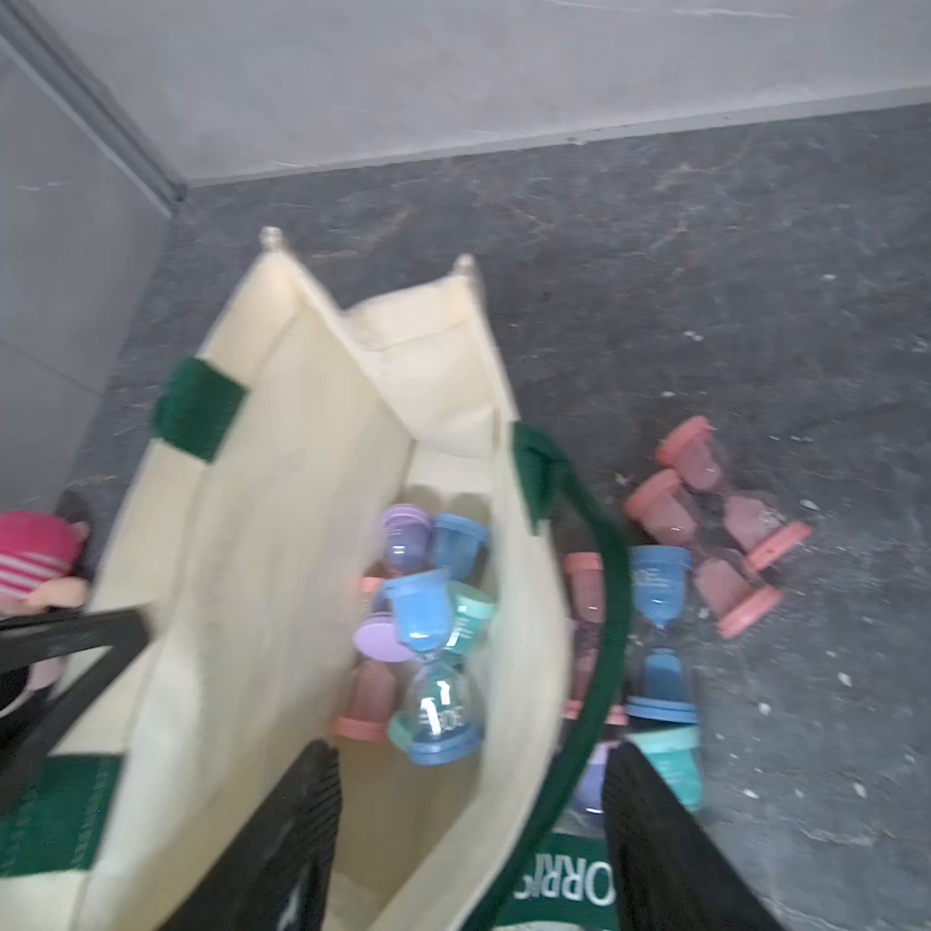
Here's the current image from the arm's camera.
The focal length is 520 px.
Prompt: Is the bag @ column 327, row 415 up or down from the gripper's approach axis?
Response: down

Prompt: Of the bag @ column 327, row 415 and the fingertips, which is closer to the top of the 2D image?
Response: the bag @ column 327, row 415

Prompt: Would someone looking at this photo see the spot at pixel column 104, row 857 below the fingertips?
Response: yes

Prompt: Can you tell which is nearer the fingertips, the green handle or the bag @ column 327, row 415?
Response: the green handle

